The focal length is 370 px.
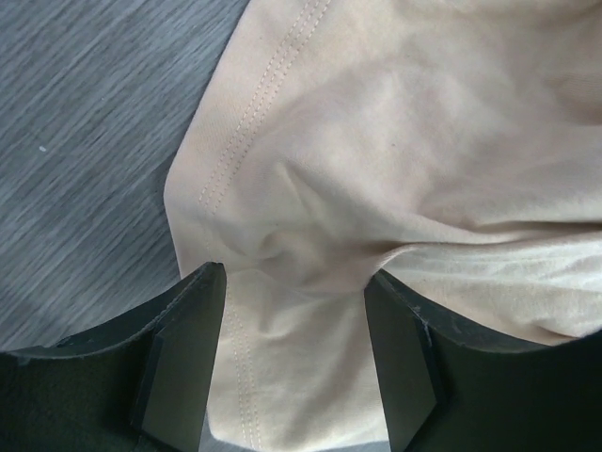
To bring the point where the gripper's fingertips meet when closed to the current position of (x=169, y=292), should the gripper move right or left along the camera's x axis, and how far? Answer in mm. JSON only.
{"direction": "left", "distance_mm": 35}

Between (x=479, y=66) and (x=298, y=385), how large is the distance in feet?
0.518

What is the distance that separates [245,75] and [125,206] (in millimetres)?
66

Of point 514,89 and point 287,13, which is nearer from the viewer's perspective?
point 287,13

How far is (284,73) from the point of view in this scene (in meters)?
0.139

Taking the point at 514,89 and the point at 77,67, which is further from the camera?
the point at 514,89

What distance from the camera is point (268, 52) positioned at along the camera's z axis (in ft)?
0.445

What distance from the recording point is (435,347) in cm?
7.4

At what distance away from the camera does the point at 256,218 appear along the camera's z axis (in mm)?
144

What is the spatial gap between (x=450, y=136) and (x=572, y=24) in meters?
0.066

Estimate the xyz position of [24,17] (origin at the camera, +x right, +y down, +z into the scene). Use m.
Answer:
(-0.086, -0.065, 0.113)

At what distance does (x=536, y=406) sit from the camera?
0.047 m

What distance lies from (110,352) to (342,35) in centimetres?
13.1

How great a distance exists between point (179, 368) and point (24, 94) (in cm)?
10.2

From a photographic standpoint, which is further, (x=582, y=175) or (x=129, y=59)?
(x=582, y=175)

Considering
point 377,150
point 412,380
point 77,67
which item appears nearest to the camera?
point 412,380

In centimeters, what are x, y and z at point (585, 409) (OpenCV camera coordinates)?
(3.1, 2.0, 4.0)

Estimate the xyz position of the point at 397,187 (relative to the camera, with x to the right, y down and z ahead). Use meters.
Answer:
(0.039, -0.016, 0.151)

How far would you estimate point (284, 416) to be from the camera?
0.549 feet

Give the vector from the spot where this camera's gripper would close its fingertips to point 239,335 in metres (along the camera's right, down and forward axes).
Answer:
(-0.024, 0.028, 0.010)

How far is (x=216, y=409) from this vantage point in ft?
0.534

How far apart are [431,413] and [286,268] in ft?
0.285

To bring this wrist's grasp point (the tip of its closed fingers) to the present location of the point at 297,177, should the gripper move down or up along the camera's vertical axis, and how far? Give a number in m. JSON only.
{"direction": "up", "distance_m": 0.037}

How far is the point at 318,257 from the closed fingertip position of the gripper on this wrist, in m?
0.012

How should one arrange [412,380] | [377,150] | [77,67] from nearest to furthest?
1. [412,380]
2. [77,67]
3. [377,150]

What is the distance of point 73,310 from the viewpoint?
0.470 feet

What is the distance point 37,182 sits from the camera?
0.127m
